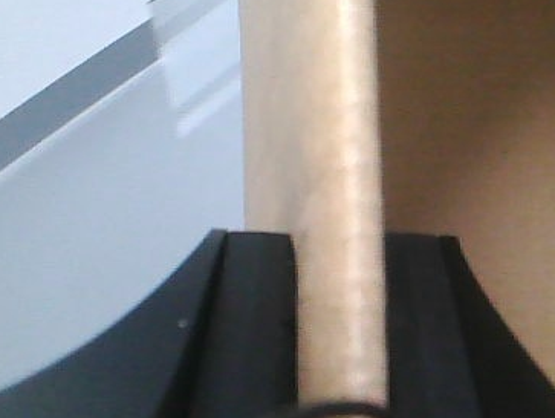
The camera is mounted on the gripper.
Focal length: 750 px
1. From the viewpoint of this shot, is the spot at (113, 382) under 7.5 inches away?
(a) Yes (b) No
a
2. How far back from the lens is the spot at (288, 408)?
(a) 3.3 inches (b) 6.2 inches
a
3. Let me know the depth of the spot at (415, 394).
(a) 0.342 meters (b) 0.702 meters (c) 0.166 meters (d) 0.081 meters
d
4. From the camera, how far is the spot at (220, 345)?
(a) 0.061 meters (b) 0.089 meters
b
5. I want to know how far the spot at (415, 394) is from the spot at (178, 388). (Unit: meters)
0.024 meters
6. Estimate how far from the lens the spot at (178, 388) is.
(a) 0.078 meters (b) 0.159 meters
a
